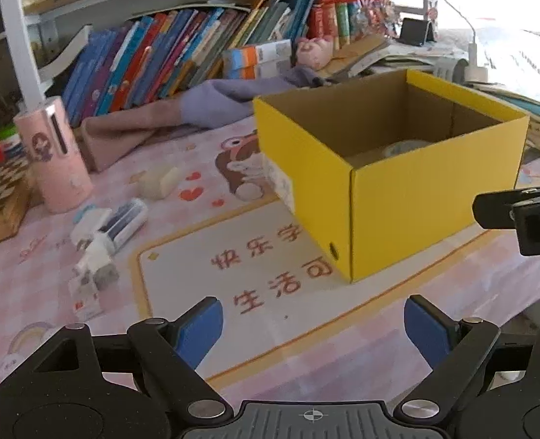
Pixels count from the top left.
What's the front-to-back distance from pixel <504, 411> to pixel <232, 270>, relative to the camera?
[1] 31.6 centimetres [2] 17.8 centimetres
[1]
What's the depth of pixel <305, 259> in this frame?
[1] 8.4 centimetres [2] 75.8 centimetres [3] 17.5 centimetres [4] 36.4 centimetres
[4]
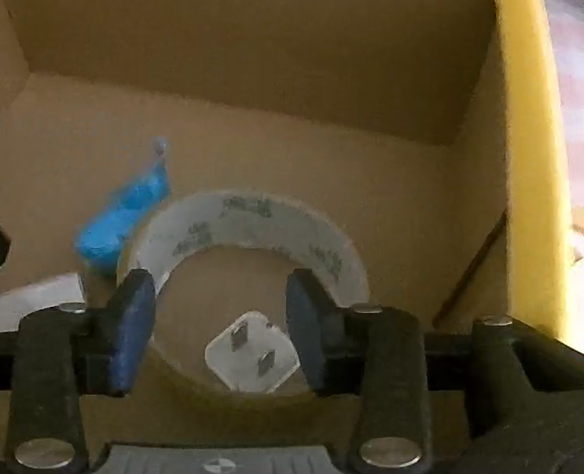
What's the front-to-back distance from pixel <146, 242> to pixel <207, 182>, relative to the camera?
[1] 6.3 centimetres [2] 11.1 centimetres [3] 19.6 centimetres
[1]
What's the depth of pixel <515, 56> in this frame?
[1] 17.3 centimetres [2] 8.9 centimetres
[1]
